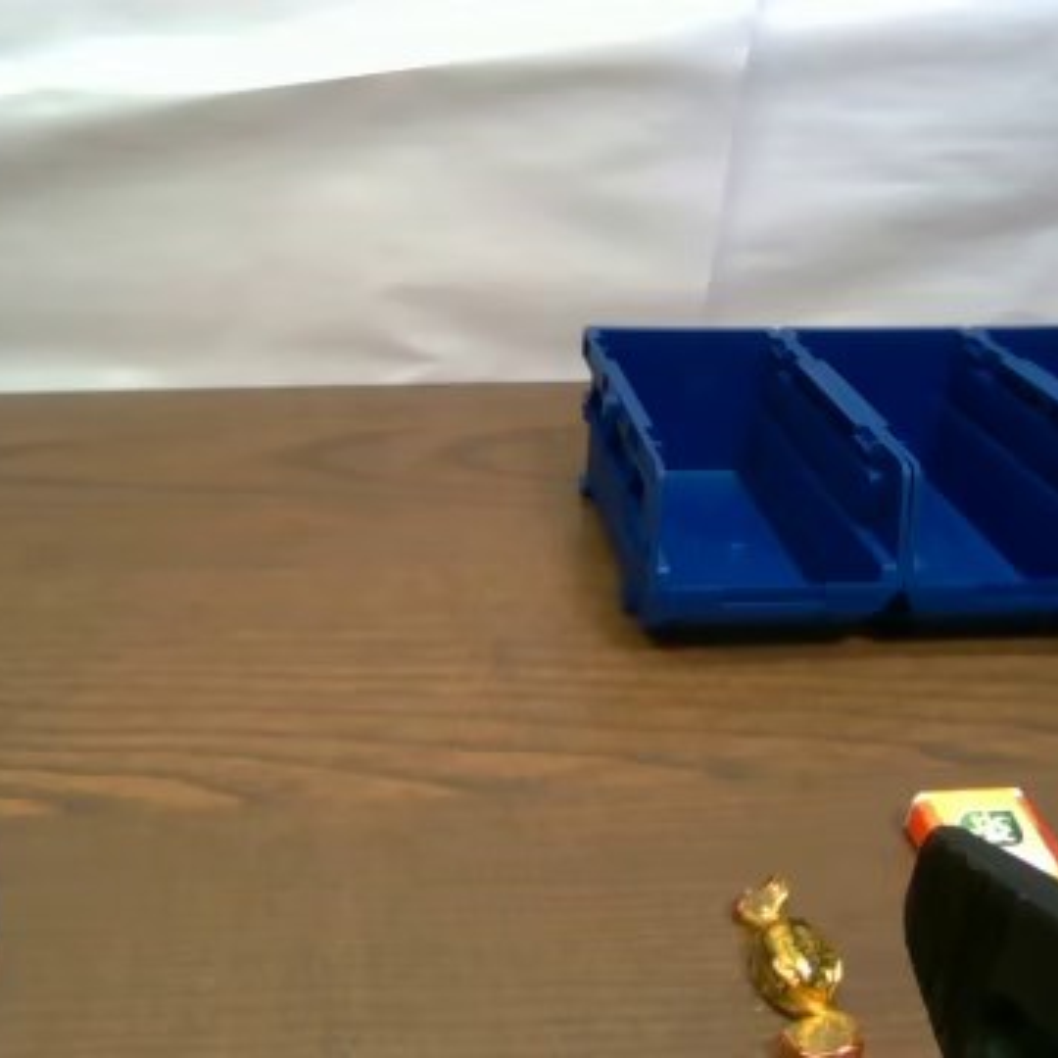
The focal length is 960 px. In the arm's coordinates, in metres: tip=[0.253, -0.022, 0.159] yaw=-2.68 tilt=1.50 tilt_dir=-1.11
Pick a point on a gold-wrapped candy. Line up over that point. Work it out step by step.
Gold-wrapped candy: pixel (792, 953)
Where the gripper would land: below the picture
Error right in the picture ≈ 0.095 m
Error up in the picture ≈ 0.106 m
Picture right, in the arm's axes = (cos(yaw), sin(yaw)) = (cos(-2.68), sin(-2.68)) = (-0.895, -0.445)
Picture up, in the arm's axes = (-sin(yaw), cos(yaw)) = (0.445, -0.895)
Move = error right × picture right + error up × picture up = 0.095 × (-0.895, -0.445) + 0.106 × (0.445, -0.895) = (-0.038, -0.137) m
Goal = tip + move = (0.253, -0.022) + (-0.038, -0.137) = (0.215, -0.159) m
Length of the move = √((-0.038)² + (-0.137)²) = 0.142 m
Lined up before the move (within 0.02 m)? 0.142 ≥ 0.02, so no
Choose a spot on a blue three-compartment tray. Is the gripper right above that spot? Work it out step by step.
Blue three-compartment tray: pixel (1000, 471)
Where the gripper would land: below the picture
Error right in the picture ≈ 0.247 m
Error up in the picture ≈ 0.348 m
Picture right, in the arm's axes = (cos(yaw), sin(yaw)) = (cos(-2.68), sin(-2.68)) = (-0.895, -0.445)
Picture up, in the arm's axes = (-sin(yaw), cos(yaw)) = (0.445, -0.895)
Move = error right × picture right + error up × picture up = 0.247 × (-0.895, -0.445) + 0.348 × (0.445, -0.895) = (-0.066, -0.421) m
Goal = tip + move = (0.253, -0.022) + (-0.066, -0.421) = (0.187, -0.443) m
Length of the move = √((-0.066)² + (-0.421)²) = 0.426 m
Lined up (within 0.02 m)? 0.426 ≥ 0.02, so no
